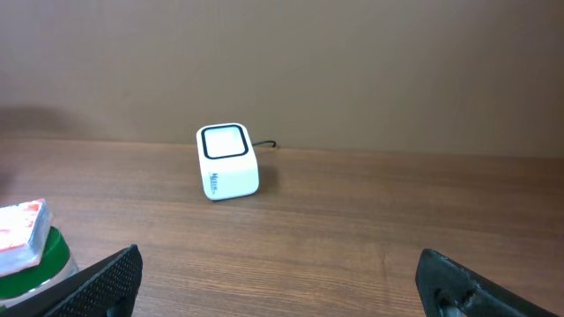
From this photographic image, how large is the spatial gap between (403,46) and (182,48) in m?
0.43

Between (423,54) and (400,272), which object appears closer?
(400,272)

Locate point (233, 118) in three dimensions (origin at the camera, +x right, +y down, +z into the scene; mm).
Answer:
(-102, -87, 635)

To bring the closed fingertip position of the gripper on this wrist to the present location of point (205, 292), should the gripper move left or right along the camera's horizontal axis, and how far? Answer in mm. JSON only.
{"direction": "left", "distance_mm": 78}

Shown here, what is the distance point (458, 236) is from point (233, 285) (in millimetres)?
296

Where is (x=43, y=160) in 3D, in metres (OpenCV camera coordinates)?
(-0.510, 0.006, 0.613)

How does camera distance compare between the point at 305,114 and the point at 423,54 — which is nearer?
the point at 423,54

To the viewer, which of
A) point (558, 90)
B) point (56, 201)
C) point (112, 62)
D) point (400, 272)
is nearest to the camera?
point (400, 272)

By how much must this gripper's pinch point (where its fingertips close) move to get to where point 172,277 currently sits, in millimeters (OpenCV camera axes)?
(-121, 101, 227)

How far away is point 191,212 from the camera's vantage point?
1.422ft

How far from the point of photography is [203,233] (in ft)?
1.28

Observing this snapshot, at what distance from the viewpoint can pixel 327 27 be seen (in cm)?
52.4

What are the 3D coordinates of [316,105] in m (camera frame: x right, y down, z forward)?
(0.078, -0.109, 0.592)

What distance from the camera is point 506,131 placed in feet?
1.83

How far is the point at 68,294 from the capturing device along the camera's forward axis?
0.06 metres

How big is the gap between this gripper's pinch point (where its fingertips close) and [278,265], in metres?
0.26

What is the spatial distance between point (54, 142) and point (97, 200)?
371 mm

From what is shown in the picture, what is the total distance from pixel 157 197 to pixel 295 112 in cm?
31.7

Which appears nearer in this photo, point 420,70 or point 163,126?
point 420,70

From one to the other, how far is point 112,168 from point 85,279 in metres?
0.58

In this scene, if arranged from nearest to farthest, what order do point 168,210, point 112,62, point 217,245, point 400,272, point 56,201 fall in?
point 400,272 → point 217,245 → point 168,210 → point 56,201 → point 112,62

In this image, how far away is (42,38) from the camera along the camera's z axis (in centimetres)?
61.8

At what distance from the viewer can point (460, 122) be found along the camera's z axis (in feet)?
1.85

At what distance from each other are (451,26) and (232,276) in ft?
1.75

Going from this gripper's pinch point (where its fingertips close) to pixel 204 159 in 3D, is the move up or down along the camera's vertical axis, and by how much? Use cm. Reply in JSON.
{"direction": "up", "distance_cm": 3.2}

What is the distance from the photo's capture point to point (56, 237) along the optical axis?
26.5 cm

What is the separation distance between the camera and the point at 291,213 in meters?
0.43
